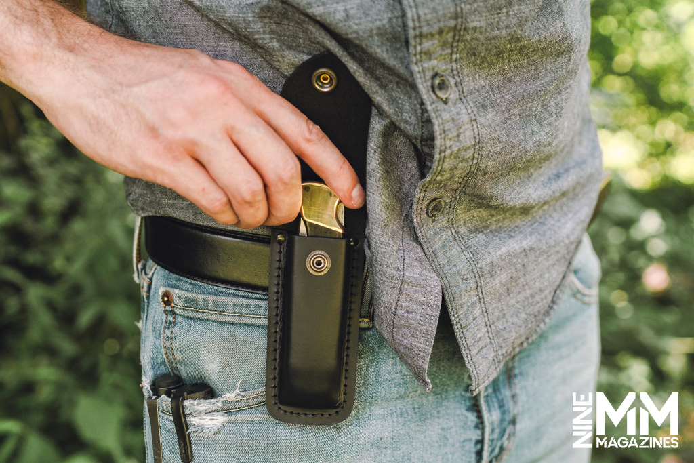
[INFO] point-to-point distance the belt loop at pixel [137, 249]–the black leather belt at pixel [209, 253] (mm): 96
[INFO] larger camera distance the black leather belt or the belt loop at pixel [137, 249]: belt loop
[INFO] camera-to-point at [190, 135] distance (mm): 328
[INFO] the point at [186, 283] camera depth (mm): 392
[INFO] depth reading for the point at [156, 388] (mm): 388
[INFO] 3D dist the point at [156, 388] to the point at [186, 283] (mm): 71
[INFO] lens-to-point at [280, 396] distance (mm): 374
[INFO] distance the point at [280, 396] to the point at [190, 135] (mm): 170
